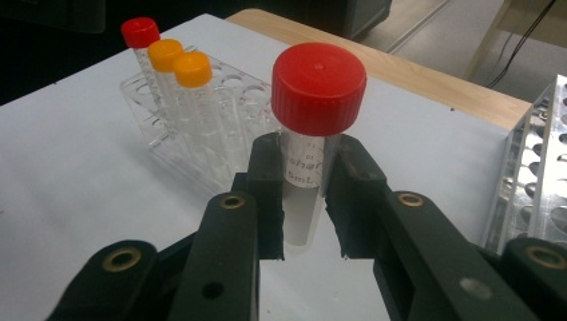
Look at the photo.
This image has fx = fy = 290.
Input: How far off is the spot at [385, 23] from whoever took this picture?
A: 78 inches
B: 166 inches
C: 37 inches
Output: A
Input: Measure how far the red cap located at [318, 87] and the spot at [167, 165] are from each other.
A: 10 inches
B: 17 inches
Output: A
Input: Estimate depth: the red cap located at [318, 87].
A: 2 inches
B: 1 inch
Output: A
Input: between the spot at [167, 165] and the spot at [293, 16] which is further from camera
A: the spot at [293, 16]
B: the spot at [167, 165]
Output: A
